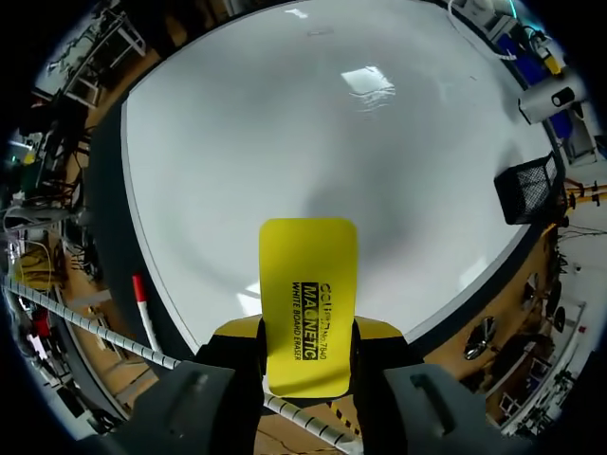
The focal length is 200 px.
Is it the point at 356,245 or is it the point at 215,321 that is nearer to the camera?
the point at 356,245

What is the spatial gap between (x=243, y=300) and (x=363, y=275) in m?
0.125

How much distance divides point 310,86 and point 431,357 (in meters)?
0.377

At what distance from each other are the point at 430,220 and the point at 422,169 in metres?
0.056

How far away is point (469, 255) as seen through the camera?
18.2cm

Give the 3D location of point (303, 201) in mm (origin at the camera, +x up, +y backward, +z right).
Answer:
(29, -188, -5)

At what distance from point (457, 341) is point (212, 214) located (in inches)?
14.03

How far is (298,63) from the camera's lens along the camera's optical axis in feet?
0.618

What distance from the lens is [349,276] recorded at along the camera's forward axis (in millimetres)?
88

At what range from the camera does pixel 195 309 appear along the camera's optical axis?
0.193 m

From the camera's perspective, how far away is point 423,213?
18.4cm

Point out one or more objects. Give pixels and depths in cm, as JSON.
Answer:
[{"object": "yellow eraser", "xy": [308, 275], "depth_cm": 8.7}]

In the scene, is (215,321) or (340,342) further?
(215,321)

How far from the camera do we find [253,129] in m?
0.190

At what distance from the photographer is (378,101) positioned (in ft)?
0.606

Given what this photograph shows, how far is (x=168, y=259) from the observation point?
194 mm

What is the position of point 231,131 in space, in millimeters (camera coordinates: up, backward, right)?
(112, -191, -85)

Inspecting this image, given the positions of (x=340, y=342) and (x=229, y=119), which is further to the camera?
(x=229, y=119)
